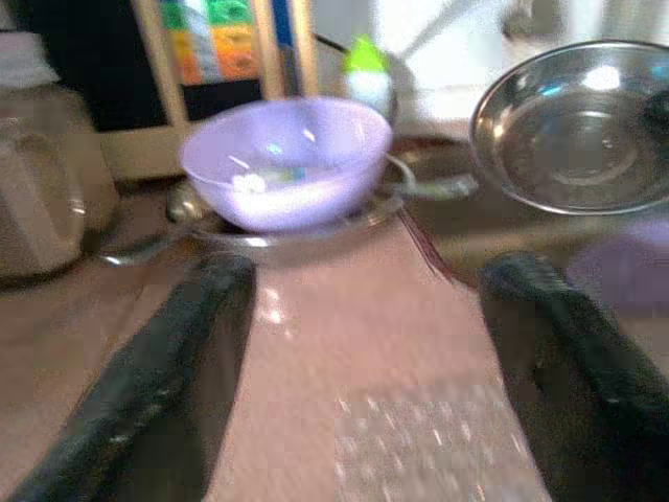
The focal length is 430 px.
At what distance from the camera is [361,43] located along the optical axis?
0.424 metres

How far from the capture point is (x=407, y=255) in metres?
0.284

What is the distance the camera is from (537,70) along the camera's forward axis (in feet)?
1.068

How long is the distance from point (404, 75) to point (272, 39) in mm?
229

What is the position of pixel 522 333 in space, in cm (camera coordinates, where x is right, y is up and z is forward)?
(3.5, -1.6, 8.0)

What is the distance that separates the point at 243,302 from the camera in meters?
0.085

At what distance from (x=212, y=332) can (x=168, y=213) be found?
248 mm

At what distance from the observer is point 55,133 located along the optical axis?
0.890 feet

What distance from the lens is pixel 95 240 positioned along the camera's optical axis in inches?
12.29

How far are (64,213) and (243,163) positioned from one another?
4.99 inches

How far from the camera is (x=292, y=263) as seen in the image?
0.273 m

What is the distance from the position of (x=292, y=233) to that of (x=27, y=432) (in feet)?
0.532

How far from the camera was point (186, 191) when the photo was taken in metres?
0.304

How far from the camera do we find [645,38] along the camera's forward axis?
0.487 m

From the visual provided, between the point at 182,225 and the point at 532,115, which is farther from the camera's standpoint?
the point at 532,115

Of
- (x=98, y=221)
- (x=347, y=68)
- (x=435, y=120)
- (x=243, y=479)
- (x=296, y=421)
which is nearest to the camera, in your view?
(x=243, y=479)

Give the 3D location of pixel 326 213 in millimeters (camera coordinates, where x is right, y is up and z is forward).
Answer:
(-7, 23, 264)

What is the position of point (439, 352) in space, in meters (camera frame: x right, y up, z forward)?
(0.050, -0.050, 0.206)

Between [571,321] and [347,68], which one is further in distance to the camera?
[347,68]

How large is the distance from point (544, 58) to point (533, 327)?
0.322m

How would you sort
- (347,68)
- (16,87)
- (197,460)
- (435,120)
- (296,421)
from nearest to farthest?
(197,460) → (296,421) → (16,87) → (347,68) → (435,120)

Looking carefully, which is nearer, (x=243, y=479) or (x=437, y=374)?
(x=243, y=479)

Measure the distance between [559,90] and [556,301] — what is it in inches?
12.45
